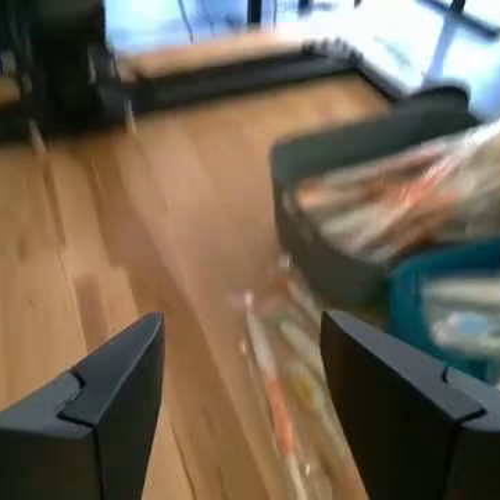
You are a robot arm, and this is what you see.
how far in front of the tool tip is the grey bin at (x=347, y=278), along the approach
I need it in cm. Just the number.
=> 19.3
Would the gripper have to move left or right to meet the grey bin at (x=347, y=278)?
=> right
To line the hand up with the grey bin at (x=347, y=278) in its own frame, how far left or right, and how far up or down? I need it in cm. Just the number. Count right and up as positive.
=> (8.8, -7.5)
